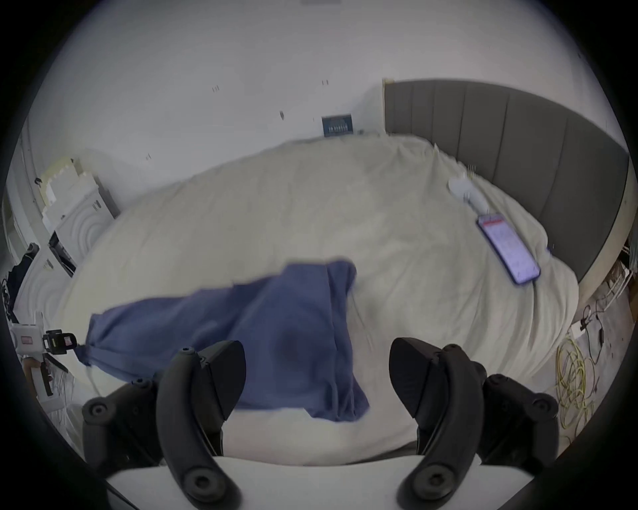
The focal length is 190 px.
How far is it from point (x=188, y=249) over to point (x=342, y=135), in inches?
38.3 in.
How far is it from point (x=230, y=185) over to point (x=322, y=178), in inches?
13.3 in.
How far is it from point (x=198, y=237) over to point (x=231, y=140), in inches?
34.5 in.
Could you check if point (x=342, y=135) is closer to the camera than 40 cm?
No.
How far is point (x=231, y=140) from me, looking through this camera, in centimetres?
92.9 cm.
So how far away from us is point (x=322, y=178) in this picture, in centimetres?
48.0 cm.
